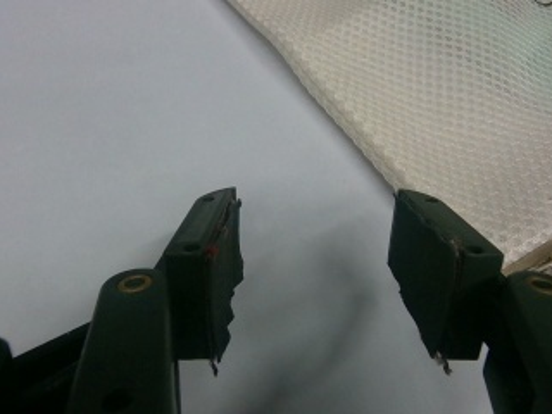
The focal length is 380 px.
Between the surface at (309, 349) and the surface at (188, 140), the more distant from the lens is the surface at (188, 140).
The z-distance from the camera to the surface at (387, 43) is 17.3 cm.
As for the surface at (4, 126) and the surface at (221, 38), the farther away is the surface at (221, 38).
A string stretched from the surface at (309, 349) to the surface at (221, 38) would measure 14.9 cm.
